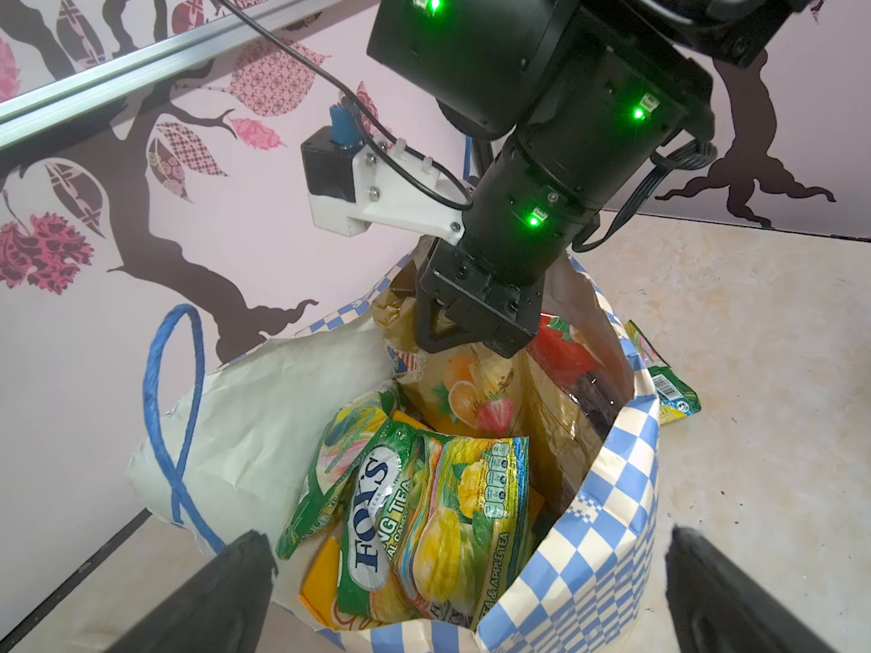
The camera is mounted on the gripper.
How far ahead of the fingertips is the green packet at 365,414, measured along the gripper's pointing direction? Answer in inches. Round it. about 8 inches
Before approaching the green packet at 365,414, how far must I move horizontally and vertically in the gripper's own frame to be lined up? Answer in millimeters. left: 79 millimeters, down: 127 millimeters
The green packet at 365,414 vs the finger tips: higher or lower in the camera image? higher
